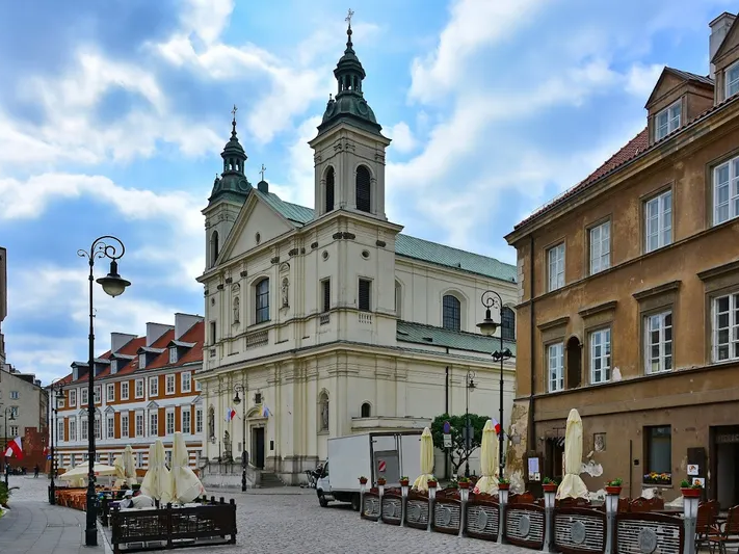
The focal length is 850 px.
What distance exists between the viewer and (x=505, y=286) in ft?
209

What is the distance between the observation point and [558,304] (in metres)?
26.7

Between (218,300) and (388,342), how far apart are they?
15.6 metres

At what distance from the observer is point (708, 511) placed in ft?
45.1

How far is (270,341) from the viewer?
53.7m

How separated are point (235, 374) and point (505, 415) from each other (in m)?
18.6

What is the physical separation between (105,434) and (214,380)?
78.6 ft

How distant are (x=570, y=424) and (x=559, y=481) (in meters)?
6.36

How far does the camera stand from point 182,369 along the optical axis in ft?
226

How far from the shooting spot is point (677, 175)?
21.4 metres

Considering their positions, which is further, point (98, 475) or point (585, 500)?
point (98, 475)

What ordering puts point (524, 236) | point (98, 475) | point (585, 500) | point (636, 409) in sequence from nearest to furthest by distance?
point (585, 500), point (636, 409), point (524, 236), point (98, 475)

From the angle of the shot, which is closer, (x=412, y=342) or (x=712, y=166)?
(x=712, y=166)

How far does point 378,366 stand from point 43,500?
19.5 metres

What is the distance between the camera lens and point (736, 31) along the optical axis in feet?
66.3

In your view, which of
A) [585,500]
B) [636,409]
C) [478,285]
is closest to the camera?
[585,500]

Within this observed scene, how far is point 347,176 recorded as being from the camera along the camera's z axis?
50313 mm

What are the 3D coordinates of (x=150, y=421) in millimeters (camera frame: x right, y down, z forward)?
(-18581, 12241, 72011)

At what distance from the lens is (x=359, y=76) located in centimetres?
5303

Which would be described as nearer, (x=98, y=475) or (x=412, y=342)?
(x=98, y=475)

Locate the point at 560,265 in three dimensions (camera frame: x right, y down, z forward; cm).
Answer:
(612, -37, 2718)

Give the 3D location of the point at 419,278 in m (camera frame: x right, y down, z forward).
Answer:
(3.38, 0.07, 57.59)

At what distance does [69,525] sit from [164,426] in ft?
152
